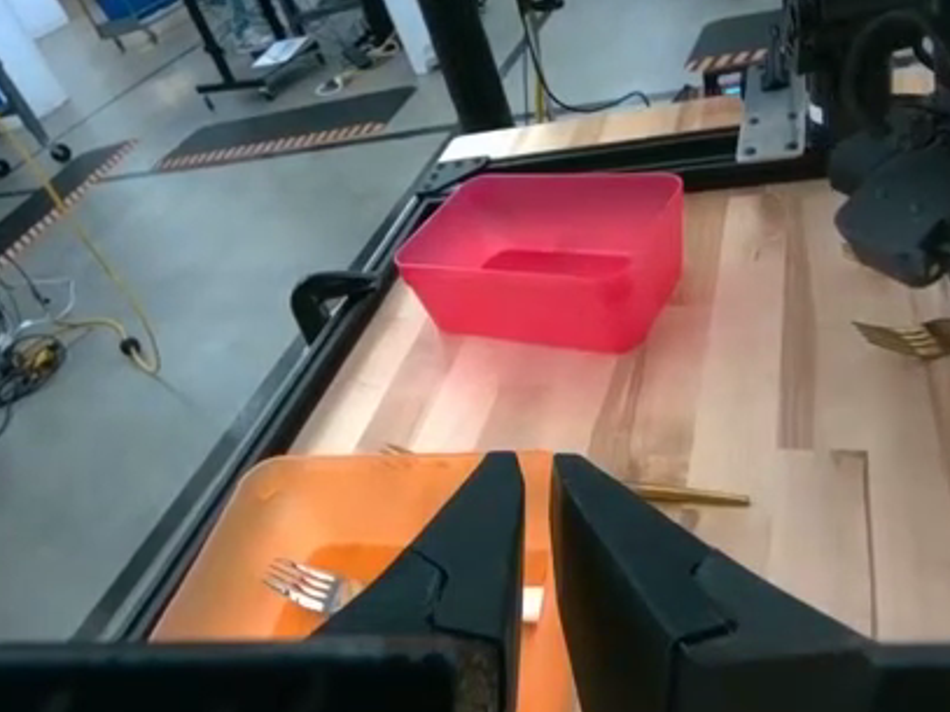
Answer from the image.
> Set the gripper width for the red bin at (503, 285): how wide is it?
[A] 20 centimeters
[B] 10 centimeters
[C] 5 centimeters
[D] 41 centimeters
[A]
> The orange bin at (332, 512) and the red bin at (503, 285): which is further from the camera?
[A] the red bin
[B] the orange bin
[A]
